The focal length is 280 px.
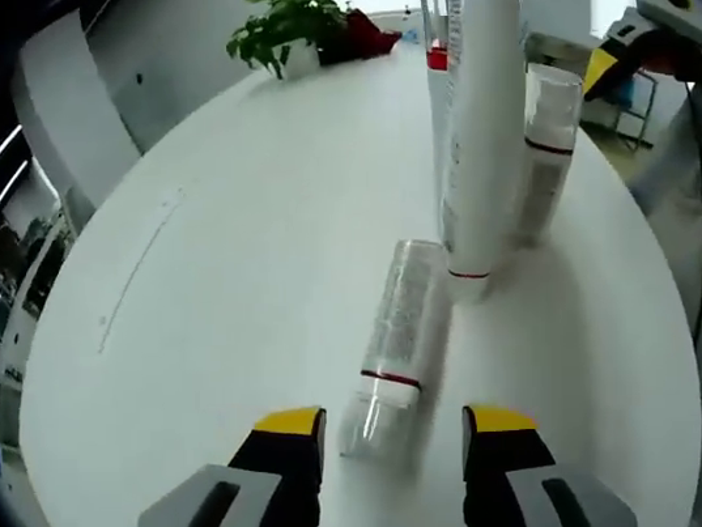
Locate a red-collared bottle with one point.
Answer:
(438, 41)

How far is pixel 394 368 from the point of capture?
117mm

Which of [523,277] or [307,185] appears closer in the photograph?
[523,277]

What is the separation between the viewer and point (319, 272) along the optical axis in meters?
0.201

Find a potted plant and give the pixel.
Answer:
(281, 26)

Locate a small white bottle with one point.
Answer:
(545, 152)

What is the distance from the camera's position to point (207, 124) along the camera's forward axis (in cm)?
63.0

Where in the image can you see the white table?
(203, 245)

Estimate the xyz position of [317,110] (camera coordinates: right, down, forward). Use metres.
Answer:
(-0.065, -0.267, 0.431)

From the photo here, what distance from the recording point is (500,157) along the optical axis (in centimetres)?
8.0

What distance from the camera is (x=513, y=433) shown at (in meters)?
0.068

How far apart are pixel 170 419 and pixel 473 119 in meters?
0.252

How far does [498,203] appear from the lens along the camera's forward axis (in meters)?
0.096

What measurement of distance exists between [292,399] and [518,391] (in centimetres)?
13.0

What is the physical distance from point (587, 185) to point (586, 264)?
0.376ft

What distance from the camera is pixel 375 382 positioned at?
0.381ft

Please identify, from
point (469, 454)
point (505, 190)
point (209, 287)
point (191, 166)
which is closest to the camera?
point (469, 454)

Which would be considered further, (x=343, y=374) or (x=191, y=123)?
(x=191, y=123)

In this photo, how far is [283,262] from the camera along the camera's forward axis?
217 mm

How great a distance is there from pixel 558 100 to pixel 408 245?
120 mm

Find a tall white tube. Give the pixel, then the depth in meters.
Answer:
(484, 126), 0.073 meters

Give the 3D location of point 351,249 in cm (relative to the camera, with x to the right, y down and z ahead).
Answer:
(0.0, -1.1, 20.8)

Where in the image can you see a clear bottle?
(400, 340)
